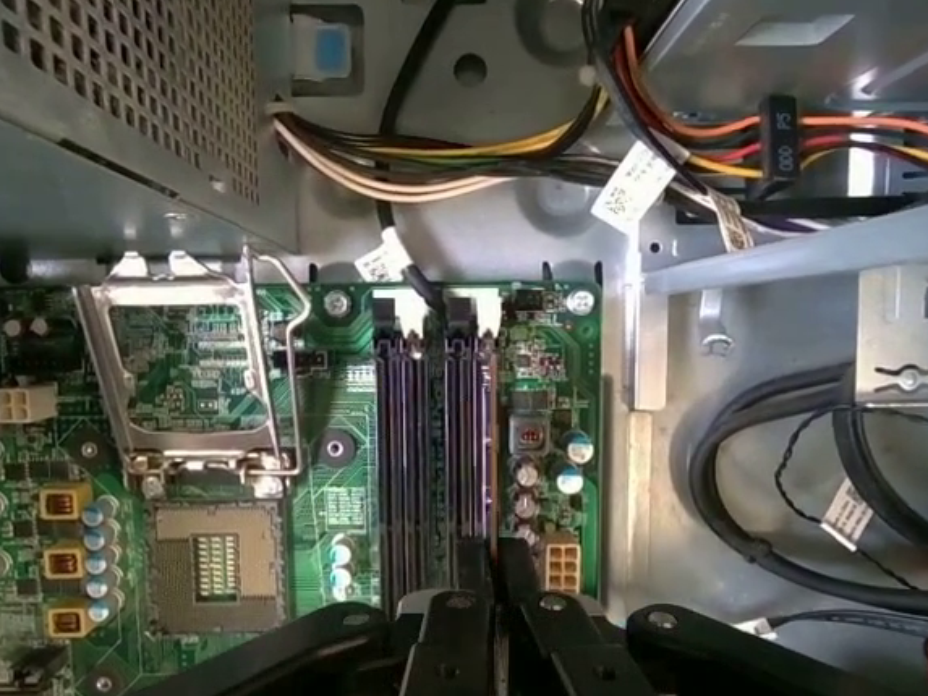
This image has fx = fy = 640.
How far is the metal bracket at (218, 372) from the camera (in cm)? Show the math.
True span ≈ 5.3 cm
Opposite edges: (97, 372), (295, 372)
Span in the image = 295 - 97 = 198 px
Distance = focal length · true span / span in the image = 640 · 5.3 / 198 = 17.1 cm
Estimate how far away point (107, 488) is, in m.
0.19
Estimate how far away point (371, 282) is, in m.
0.19
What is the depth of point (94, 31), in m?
0.08
